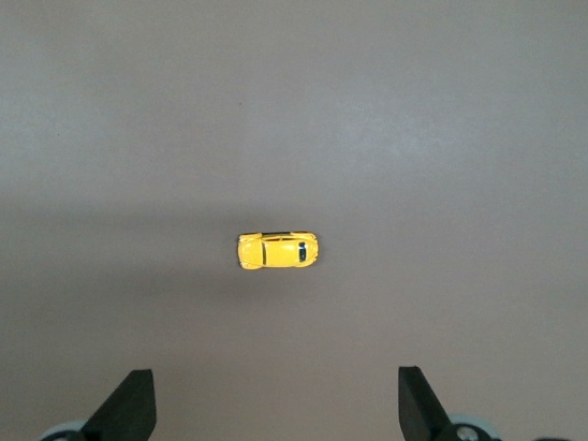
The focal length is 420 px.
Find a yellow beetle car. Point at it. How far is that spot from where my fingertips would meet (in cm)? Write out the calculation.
Where the fingertips would meet: at (277, 373), depth ≈ 16.4 cm
Yellow beetle car: at (275, 248), depth ≈ 52.1 cm
Ahead = object depth - fingertip depth = 52.1 - 16.4 = 35.7 cm
Right of the fingertips ≈ -2.7 cm
Down from the fingertips ≈ -2.8 cm
Total distance = √(ahead² + right² + down²) = √(35.7² + (-2.7)² + (-2.8)²) = 35.9 cm
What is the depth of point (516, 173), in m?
0.548
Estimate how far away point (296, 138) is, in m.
0.548
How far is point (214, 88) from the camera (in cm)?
54.1
